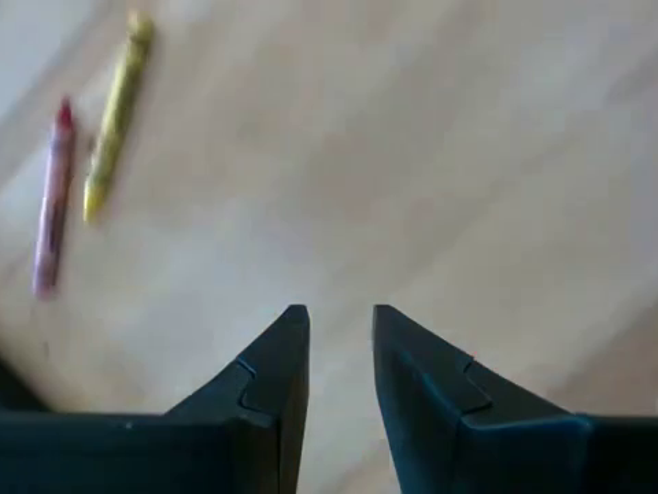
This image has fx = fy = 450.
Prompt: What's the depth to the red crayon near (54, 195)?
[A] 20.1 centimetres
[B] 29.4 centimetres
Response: A

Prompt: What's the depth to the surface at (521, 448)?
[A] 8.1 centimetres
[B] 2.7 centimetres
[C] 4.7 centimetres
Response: C

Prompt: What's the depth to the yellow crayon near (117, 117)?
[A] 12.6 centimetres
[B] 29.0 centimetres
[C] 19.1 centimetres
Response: C

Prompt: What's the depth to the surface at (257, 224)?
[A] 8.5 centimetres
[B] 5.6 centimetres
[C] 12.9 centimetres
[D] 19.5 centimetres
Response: D

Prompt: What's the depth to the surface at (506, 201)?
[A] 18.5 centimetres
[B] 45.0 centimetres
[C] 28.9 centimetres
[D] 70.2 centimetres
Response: A

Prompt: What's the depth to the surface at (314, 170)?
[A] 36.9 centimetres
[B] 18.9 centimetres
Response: B

